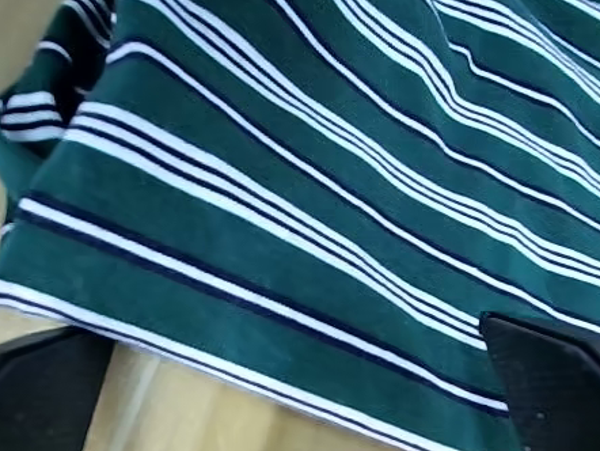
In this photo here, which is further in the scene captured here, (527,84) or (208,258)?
(527,84)

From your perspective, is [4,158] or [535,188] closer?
[4,158]

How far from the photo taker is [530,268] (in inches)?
5.49

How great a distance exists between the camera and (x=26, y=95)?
0.326ft

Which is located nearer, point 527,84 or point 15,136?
point 15,136

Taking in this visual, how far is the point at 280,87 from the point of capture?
0.117 metres

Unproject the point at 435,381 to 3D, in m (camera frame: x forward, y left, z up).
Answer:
(0.112, -0.038, -0.044)

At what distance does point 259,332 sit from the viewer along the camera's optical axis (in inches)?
3.88

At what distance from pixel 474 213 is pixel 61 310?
0.121m

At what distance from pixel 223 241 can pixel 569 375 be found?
0.244 feet

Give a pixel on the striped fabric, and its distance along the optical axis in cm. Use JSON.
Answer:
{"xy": [422, 156], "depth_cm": 13.6}

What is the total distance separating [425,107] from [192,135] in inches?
3.14

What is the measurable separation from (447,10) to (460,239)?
8.7cm

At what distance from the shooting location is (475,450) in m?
0.109

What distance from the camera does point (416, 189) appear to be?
5.16 inches

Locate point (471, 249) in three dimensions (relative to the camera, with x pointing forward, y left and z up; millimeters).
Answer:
(132, -56, -8)

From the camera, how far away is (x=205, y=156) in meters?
0.100

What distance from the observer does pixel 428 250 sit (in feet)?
0.416
